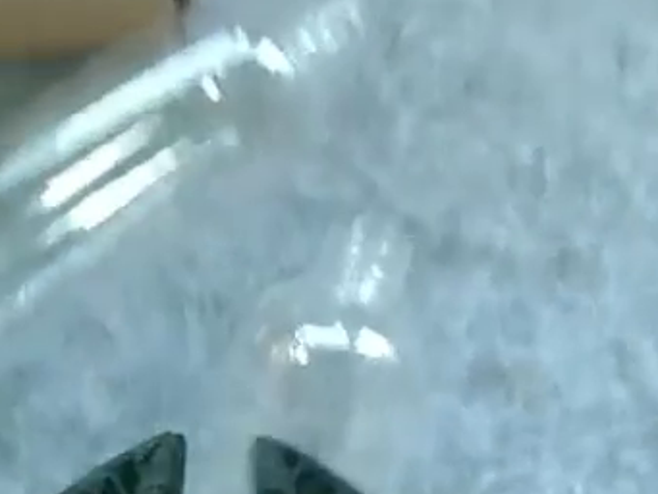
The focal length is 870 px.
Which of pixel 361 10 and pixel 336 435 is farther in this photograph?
pixel 361 10

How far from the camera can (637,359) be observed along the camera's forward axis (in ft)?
0.68

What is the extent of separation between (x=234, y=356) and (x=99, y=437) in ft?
0.11

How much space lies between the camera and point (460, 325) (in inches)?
7.97

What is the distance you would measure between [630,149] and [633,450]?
0.235 feet

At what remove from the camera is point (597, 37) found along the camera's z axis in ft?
0.73

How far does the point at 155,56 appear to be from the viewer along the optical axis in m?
0.20

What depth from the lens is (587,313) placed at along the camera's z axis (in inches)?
8.19

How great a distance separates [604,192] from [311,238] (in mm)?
72

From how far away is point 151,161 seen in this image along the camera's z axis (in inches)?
7.78

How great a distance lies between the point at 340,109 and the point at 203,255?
0.05m

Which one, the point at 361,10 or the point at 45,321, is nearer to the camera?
the point at 45,321

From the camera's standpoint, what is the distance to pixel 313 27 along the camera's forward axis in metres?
0.21

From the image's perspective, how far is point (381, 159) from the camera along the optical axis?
0.21 metres

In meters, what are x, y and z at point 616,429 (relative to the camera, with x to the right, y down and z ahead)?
(0.066, 0.042, 0.204)

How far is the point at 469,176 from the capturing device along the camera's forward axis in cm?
21.0

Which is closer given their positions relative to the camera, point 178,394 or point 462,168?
point 178,394

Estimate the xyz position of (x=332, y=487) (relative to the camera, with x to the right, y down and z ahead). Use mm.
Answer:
(1, 32, 115)

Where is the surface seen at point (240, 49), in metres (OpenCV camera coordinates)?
(-0.021, -0.046, 0.207)

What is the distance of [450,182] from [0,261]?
10.5 cm

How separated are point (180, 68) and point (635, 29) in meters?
0.11
